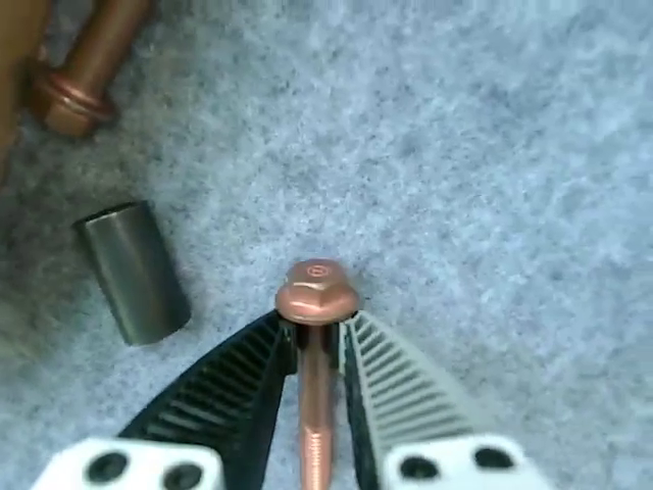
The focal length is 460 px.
Question: If every pixel's y is replaced by the image height minus y, which side of the bolt at [317, 294] does the loose sleeve at [136, 270] land on, left or right?
Answer: left

Question: If the box drawn around the bolt at [317, 294] is expanded until it covers the loose sleeve at [136, 270] too, which vertical edge of the box stays where it was, the left or right one?
Answer: right

